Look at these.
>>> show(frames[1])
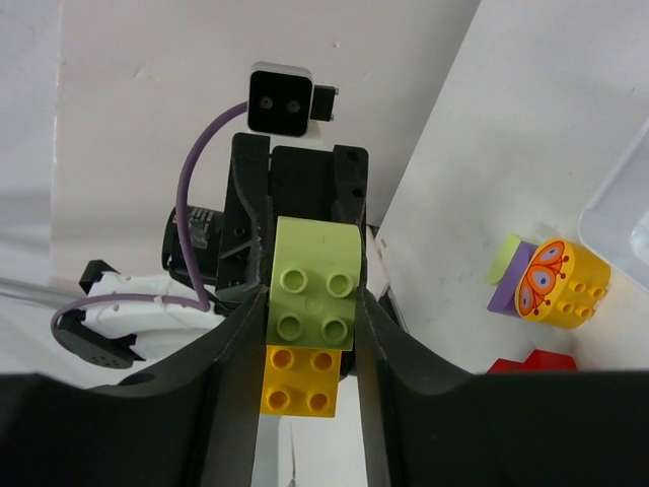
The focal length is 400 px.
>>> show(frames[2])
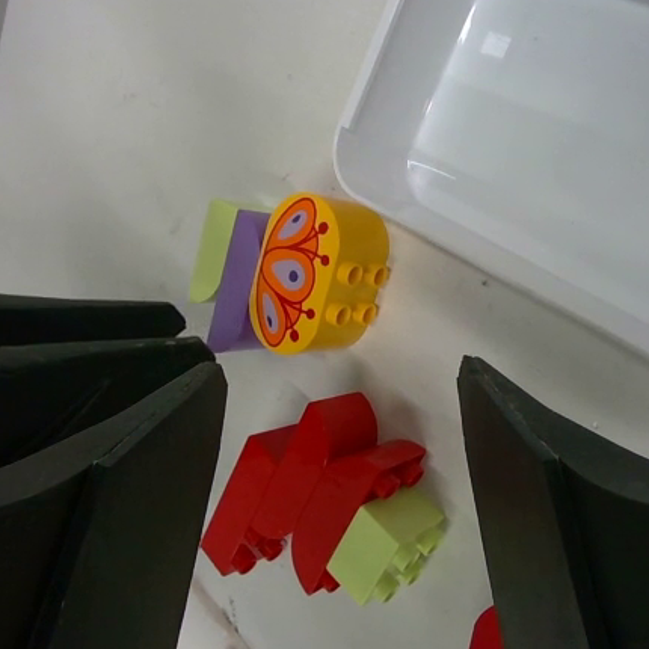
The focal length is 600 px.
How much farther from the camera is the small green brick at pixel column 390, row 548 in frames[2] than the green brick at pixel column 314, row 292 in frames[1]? 2.1 in
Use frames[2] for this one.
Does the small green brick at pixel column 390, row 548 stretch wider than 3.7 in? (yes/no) No
